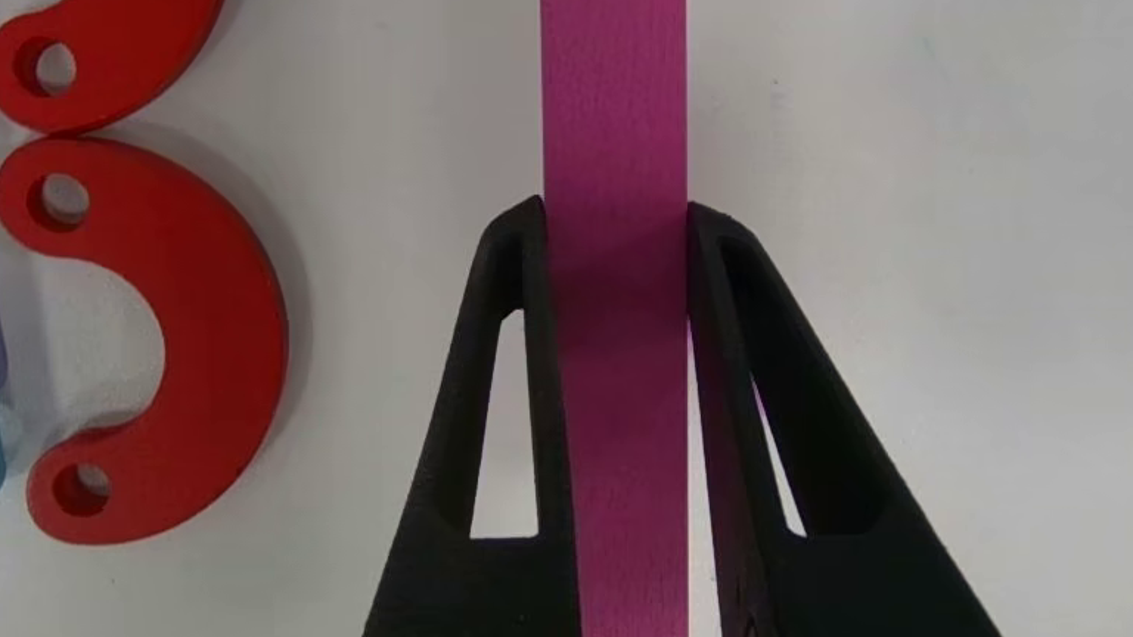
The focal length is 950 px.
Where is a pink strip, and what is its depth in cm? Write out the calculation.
Position in the image: (615, 47)
Edges: (548, 229), (685, 227)
Size in pixels = sqrt((685 - 548)**2 + (229 - 227)**2) = 137 px
Actual size ~ 1.8 cm
Distance from the camera = focal length * actual size / size in pixels = 950 * 1.8 / 137 = 12.5 cm
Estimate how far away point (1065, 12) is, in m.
0.182
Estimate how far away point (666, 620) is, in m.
0.136
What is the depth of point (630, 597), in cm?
13.6
